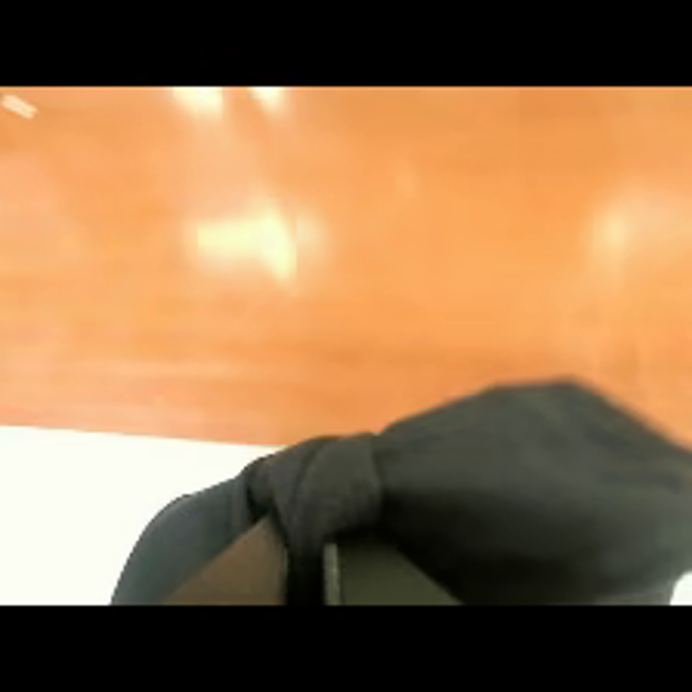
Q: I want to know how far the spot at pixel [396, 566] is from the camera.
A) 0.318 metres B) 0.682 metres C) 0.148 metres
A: C)
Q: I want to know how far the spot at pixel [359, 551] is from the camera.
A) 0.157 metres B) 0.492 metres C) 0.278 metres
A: A)
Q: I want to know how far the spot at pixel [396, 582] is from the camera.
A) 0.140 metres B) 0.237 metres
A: A)
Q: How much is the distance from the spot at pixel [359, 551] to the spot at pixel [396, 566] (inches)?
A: 0.4 inches.
